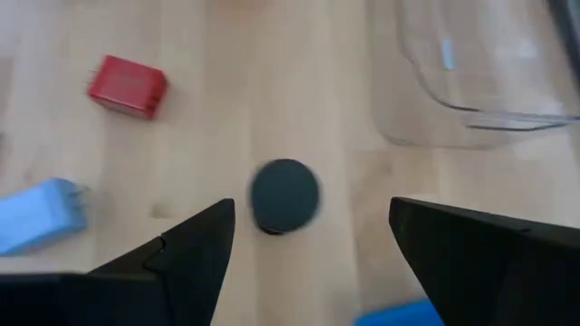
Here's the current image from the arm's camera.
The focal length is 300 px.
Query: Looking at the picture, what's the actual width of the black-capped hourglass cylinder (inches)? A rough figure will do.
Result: 2
